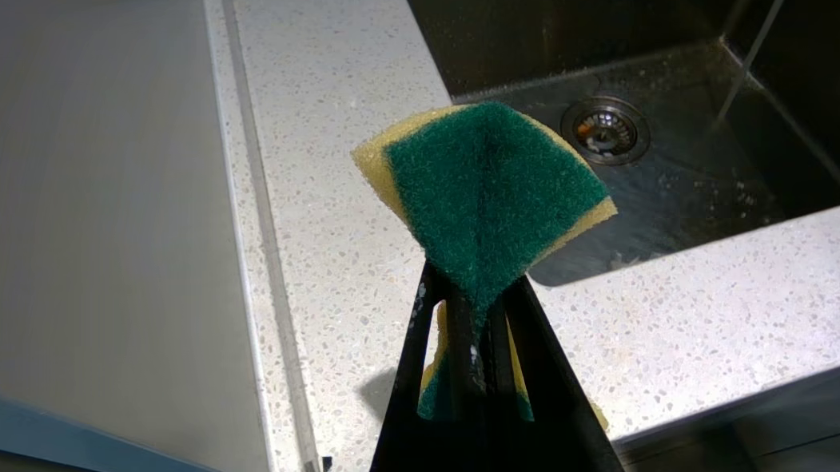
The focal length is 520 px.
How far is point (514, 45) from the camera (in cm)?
66.9
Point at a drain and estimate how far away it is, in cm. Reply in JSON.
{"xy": [603, 128], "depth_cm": 69.6}
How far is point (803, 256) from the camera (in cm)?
32.7
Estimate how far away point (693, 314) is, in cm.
31.3
